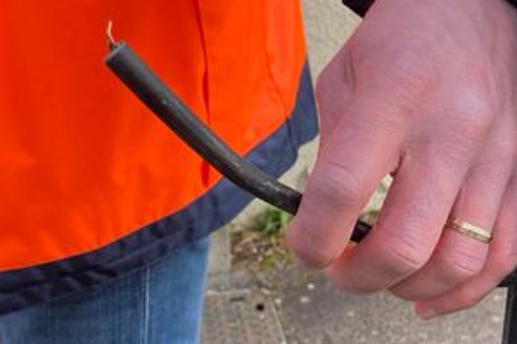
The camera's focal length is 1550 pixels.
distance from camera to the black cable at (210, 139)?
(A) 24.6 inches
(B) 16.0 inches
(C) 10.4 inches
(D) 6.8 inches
(A) 24.6 inches
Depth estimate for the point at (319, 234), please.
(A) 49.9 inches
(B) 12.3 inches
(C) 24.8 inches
(C) 24.8 inches
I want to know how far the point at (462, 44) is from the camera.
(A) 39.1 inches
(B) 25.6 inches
(B) 25.6 inches
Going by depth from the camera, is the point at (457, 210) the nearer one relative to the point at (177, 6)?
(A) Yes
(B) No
(A) Yes
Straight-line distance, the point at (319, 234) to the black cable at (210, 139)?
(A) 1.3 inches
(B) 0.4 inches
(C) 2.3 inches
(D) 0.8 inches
(C) 2.3 inches
